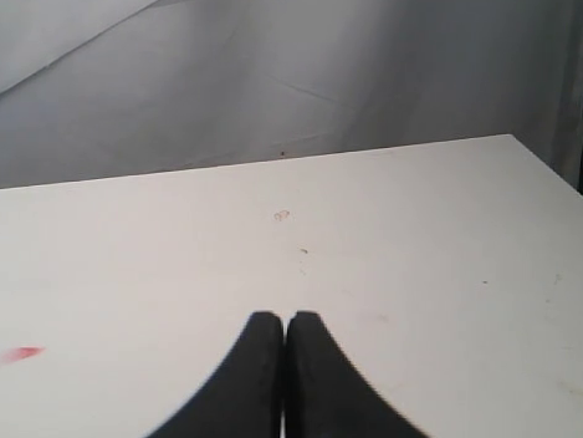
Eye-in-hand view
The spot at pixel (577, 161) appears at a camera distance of 109 centimeters.
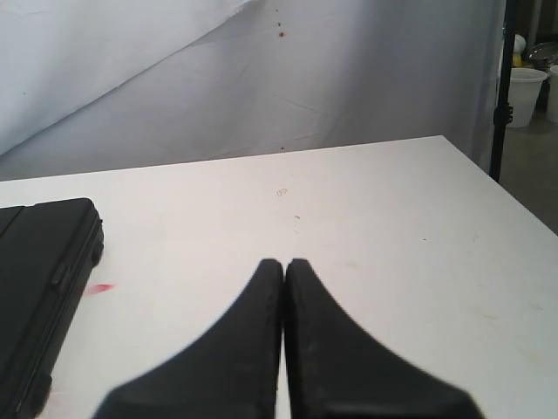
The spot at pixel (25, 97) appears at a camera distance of 90 centimeters.
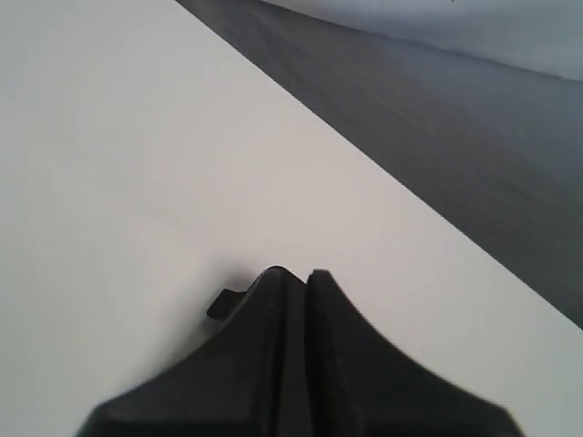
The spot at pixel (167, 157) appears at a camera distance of 45 centimeters.
